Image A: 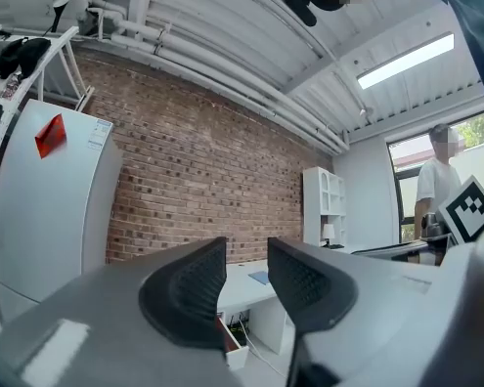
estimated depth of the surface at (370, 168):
2.12 meters
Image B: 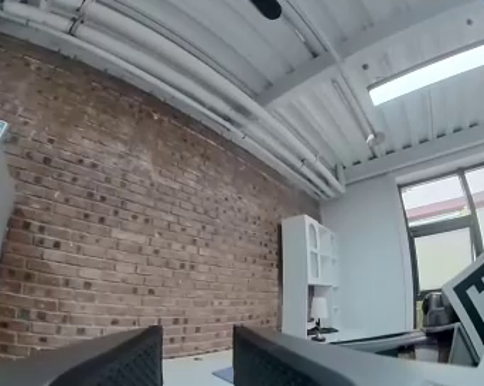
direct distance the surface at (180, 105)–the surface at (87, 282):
1.41 meters
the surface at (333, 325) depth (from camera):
2.18 meters
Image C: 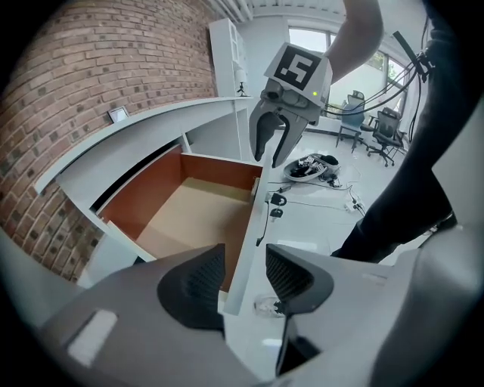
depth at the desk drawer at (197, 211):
0.27 meters
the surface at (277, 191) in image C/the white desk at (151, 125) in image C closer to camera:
the white desk at (151, 125) in image C
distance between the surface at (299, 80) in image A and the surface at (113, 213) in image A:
2.24 meters
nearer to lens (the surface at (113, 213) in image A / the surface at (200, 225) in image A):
the surface at (113, 213) in image A
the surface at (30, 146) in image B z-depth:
0.74 meters
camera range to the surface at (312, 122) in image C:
0.16 meters
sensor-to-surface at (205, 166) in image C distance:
0.34 meters
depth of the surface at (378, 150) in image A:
1.98 meters
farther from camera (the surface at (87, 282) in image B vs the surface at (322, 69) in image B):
the surface at (322, 69) in image B
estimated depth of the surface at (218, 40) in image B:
1.46 meters
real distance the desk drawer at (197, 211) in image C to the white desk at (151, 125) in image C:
0.24 meters
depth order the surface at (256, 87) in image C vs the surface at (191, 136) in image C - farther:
the surface at (256, 87) in image C
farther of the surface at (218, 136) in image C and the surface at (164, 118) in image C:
the surface at (218, 136) in image C
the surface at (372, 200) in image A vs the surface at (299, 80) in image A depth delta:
0.71 meters
